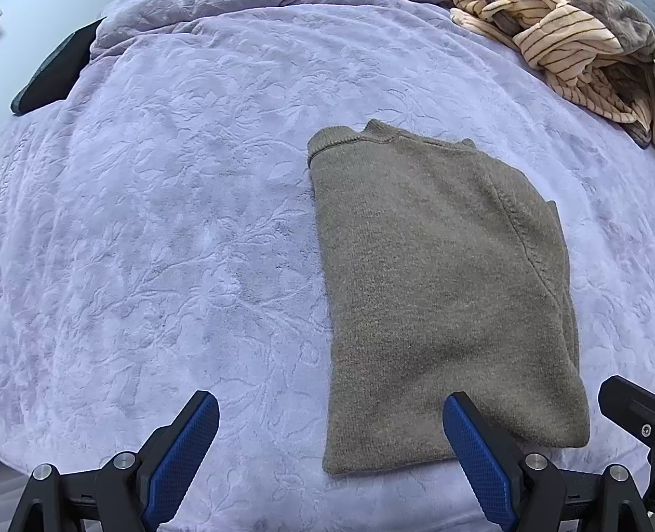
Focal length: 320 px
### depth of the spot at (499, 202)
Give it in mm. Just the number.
233

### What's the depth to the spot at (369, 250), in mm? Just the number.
249

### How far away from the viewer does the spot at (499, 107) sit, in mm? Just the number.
359

